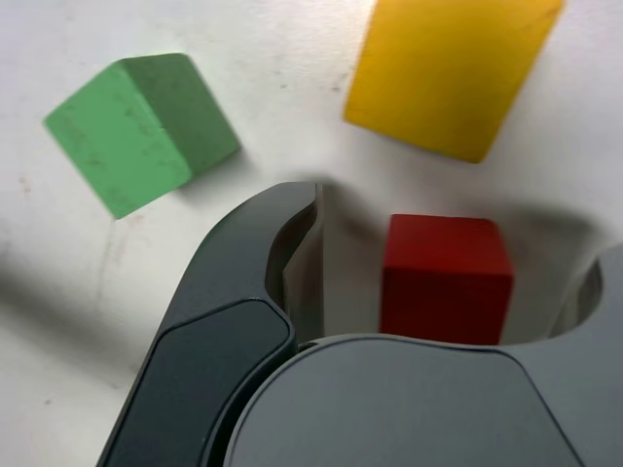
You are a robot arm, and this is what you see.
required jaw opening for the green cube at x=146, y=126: 5 cm
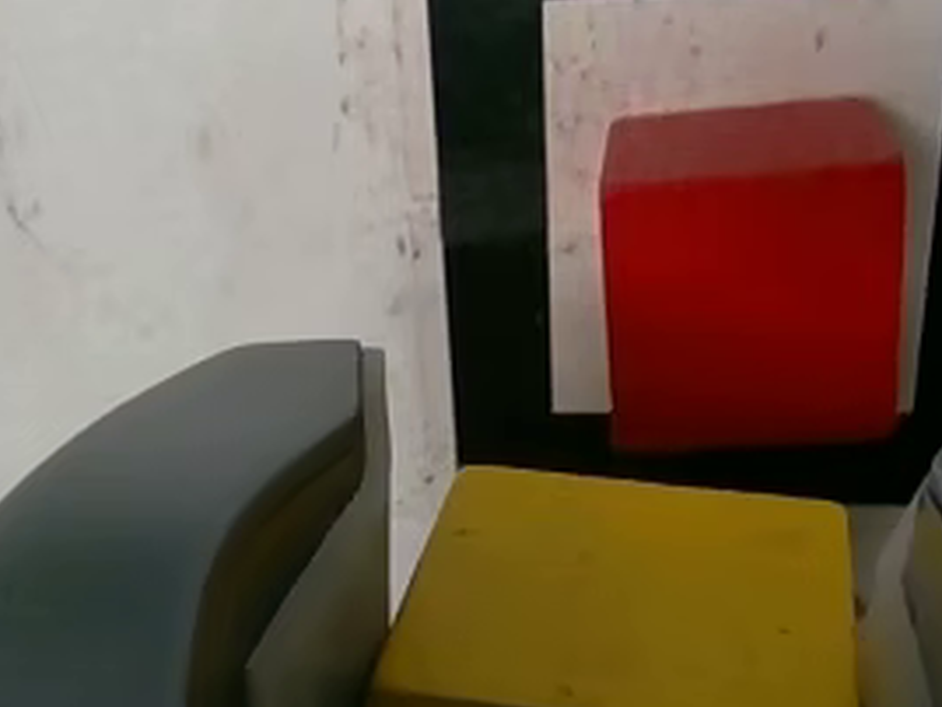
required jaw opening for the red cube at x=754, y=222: 4 cm
